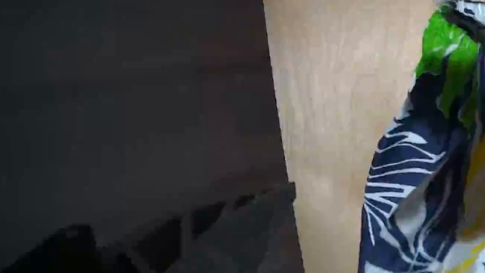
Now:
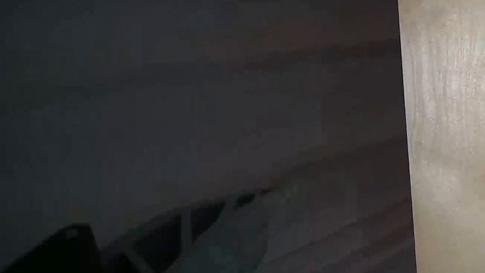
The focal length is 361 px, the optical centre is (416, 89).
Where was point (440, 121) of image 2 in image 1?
[309, 126]
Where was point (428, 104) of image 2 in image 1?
[297, 109]
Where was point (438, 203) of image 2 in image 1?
[317, 211]
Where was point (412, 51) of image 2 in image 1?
[280, 54]
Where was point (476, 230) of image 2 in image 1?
[351, 237]
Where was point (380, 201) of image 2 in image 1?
hidden
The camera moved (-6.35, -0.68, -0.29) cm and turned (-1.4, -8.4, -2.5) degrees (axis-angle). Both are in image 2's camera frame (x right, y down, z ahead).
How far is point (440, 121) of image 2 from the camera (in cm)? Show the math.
In image 1: (309, 126)
Lens distortion: small
With the camera's turn undone = (309, 126) rotated by (1.4, 8.4, 2.5) degrees = (363, 113)
Shift in x = 363 - 440 = -77 px
Pixels from centre = 363 - 416 = -53 px
Depth = (focal length * move right - pixels from centre * move ahead) / shift = (361 * (-6.35) - (-53) * (-0.29)) / (-77) = (-2292.35 - 15.37) / (-77) = -2307.72 / (-77) = 30.0 cm
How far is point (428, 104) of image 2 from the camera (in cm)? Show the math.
In image 1: (297, 109)
Lens distortion: small
With the camera's turn undone = (297, 109) rotated by (1.4, 8.4, 2.5) degrees = (353, 96)
Shift in x = 353 - 428 = -75 px
Pixels from centre = 353 - 416 = -63 px
Depth = (focal length * move right - pixels from centre * move ahead) / shift = (361 * (-6.35) - (-63) * (-0.29)) / (-75) = (-2292.35 - 18.27) / (-75) = -2310.62 / (-75) = 30.8 cm
